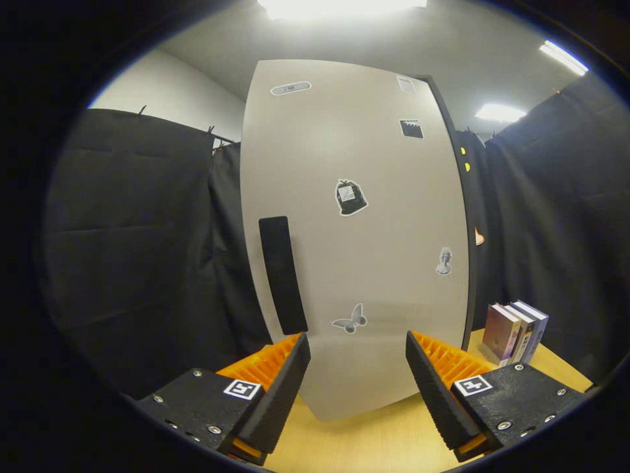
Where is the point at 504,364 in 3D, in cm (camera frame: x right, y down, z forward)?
(54.6, 45.6, 33.6)

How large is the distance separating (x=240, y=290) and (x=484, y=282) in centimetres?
129.8

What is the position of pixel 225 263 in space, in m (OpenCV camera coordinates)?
(-0.458, 0.145, 1.017)

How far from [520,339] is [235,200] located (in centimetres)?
138.6

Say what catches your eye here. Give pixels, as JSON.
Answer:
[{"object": "tall pale grey cabinet door", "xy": [354, 237]}, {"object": "light wooden table", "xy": [361, 440]}]

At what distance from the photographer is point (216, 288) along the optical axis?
0.986 m

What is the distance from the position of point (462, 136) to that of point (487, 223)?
73.1 centimetres

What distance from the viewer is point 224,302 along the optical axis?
0.985 metres

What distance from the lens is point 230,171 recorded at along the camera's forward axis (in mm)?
1196

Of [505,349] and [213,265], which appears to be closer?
[505,349]

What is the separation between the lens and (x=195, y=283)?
0.914 m

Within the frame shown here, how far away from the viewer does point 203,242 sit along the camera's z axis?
1.005 meters

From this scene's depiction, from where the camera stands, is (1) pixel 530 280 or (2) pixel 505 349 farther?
(1) pixel 530 280

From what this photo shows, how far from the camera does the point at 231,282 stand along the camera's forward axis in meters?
0.996

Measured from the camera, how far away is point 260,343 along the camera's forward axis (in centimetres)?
94.8

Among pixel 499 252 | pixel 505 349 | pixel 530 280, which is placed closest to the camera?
pixel 505 349

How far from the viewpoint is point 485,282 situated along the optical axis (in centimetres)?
88.8

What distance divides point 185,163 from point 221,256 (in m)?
0.638
